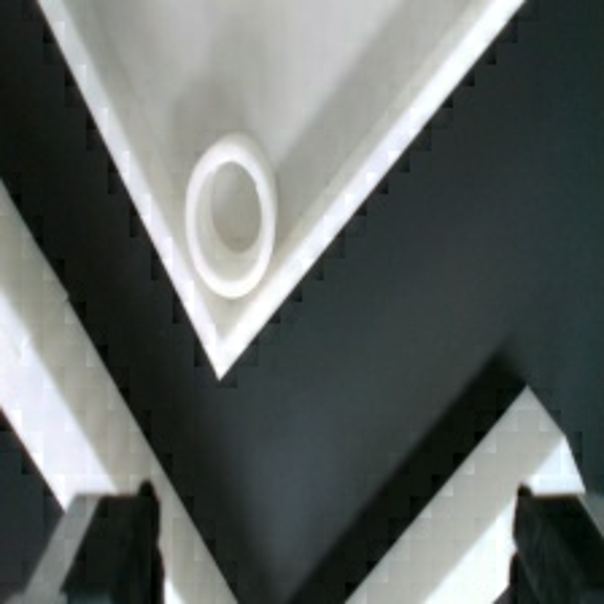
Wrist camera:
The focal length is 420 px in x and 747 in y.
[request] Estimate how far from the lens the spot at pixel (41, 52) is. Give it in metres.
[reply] 0.167 m
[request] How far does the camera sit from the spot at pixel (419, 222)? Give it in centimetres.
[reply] 18.7 cm
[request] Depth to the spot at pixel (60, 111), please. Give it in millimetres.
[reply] 171 mm
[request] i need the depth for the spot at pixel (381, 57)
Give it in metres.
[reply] 0.173 m
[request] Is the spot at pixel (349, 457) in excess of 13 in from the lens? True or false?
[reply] false
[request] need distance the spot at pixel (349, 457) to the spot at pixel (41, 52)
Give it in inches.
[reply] 6.4 in
